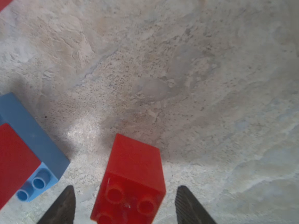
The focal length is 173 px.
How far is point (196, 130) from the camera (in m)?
0.115
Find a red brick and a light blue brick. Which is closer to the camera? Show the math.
Red brick: pixel (132, 187), depth ≈ 8.5 cm
Light blue brick: pixel (36, 133), depth ≈ 11.8 cm
Compare the depths: 8.5 < 11.8
Answer: red brick
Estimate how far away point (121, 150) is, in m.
0.104
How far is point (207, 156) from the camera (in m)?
0.119
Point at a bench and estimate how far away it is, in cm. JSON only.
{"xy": [234, 63], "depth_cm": 10.3}
